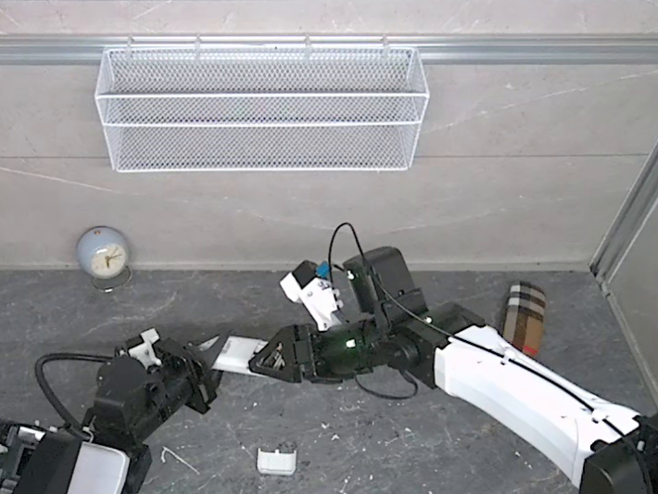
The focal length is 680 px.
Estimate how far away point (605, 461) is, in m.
0.497
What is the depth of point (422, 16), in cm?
91.4
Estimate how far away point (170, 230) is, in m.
1.199
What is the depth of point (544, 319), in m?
1.141
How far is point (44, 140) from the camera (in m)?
1.053
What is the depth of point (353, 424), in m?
1.030
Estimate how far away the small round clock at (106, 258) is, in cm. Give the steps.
Actual size ~ 11.9 cm
Endpoints: (87, 228), (125, 287)
Apparent size = sqrt((125 - 87)**2 + (287 - 228)**2) = 70 px
Distance = focal length * actual size / apparent size = 680 * 11.9 / 70 = 115.6 cm
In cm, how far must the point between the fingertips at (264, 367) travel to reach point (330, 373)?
10.2
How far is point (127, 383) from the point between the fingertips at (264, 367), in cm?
18.8
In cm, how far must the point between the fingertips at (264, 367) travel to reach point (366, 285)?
19.5
